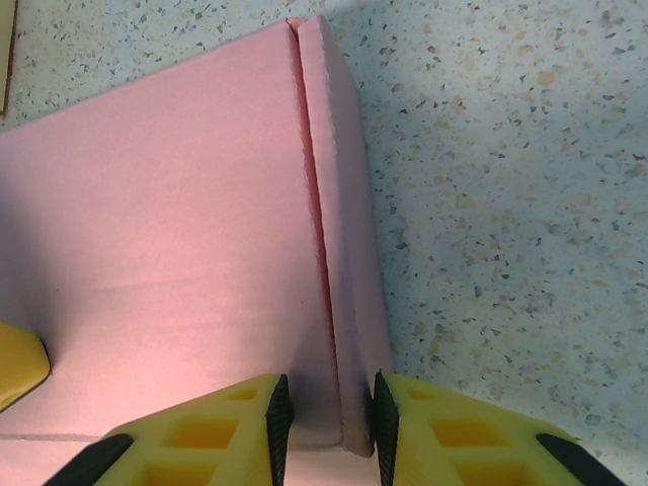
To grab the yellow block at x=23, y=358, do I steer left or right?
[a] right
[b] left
b

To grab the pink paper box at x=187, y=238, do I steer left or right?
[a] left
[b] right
a

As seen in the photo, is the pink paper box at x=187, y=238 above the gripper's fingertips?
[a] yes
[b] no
a

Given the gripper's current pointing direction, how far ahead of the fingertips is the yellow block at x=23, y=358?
0.7 inches

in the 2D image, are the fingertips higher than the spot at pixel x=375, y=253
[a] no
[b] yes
a

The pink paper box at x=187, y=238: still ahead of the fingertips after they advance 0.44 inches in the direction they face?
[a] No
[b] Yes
b

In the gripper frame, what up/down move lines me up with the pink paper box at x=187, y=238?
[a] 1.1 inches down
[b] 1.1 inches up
b

